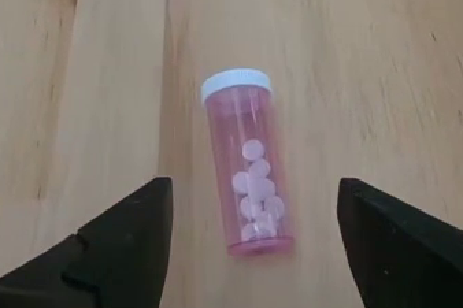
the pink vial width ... 0.9 inches
